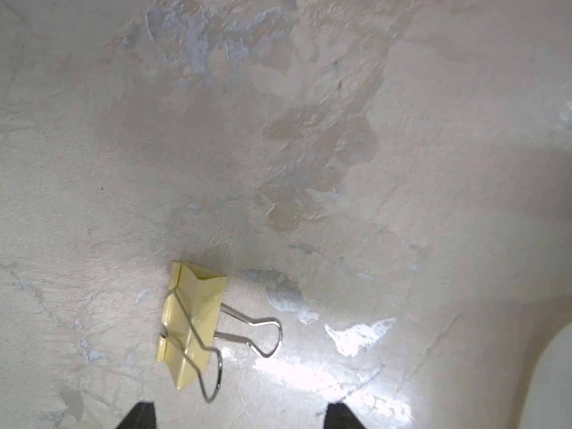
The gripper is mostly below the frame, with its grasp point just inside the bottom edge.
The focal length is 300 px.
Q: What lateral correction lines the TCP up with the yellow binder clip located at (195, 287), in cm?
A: 2.1 to the left
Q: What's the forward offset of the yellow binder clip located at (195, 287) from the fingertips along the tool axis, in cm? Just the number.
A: 5.1
